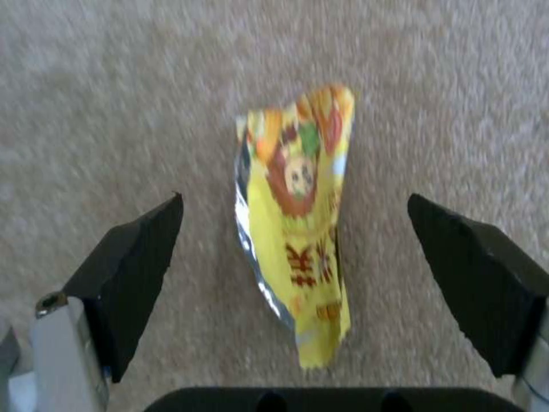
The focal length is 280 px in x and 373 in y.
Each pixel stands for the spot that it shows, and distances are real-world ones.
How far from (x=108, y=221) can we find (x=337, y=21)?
16.3 centimetres

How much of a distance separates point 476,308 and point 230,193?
113mm

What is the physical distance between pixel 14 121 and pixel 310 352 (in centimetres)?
19.2

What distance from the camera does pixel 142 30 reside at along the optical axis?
0.17m

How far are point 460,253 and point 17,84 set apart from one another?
24.0 cm

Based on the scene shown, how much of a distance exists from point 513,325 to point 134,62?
200 millimetres

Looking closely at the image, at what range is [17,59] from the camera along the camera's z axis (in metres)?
0.17

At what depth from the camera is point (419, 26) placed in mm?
176

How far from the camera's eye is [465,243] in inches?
3.54

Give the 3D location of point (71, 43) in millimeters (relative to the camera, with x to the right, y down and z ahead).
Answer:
(-127, -76, 172)

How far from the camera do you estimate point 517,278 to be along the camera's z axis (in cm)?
7.2

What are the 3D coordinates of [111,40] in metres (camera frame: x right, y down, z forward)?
(-0.102, -0.078, 0.173)

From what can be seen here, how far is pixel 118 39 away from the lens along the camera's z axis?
0.17 meters

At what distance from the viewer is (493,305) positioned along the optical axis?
8.0 centimetres

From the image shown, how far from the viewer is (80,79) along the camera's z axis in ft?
0.54

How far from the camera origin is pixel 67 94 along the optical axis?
6.41 inches

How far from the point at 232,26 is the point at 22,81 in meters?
0.13

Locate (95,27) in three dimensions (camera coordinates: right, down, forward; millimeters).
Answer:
(-114, -86, 175)
